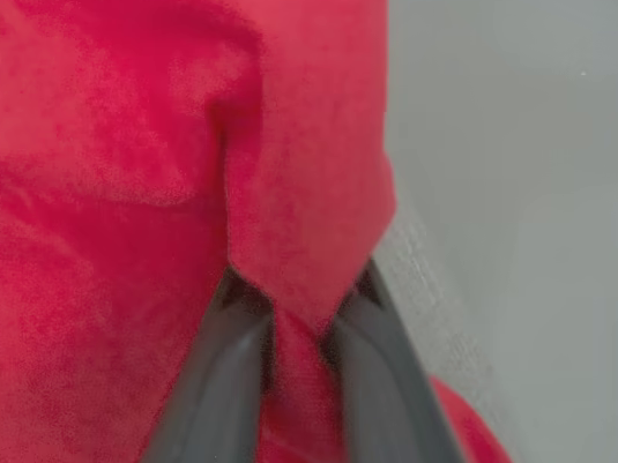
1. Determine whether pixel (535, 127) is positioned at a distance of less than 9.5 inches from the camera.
No
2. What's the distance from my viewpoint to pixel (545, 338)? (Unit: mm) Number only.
480
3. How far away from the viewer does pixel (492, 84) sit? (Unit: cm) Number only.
54.4
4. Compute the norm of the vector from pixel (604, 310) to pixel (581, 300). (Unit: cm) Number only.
2.1
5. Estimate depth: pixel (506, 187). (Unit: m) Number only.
0.514
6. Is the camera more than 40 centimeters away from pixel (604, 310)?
Yes
